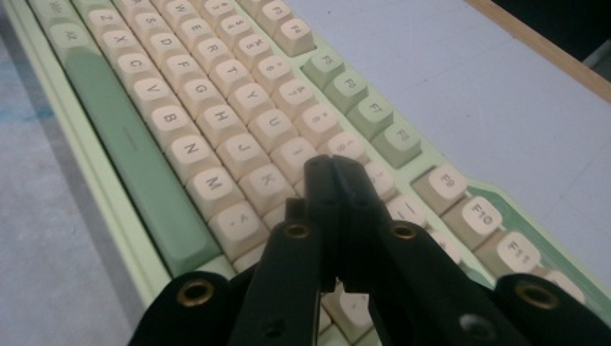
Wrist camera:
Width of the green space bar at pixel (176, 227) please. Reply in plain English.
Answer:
1.7 centimetres or so.
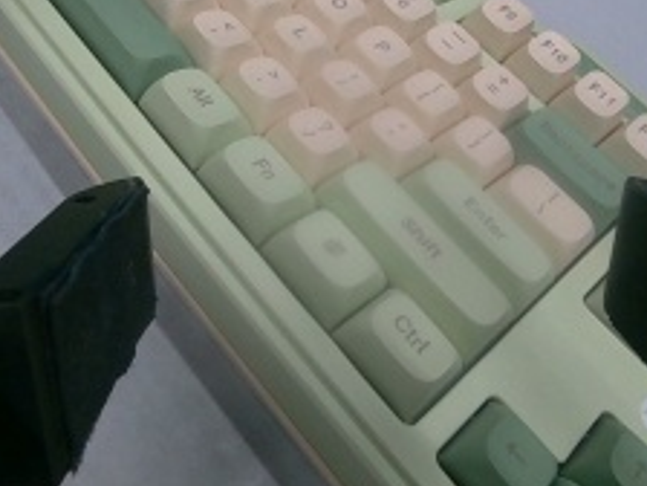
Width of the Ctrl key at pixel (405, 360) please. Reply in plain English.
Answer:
2.1 centimetres or so.
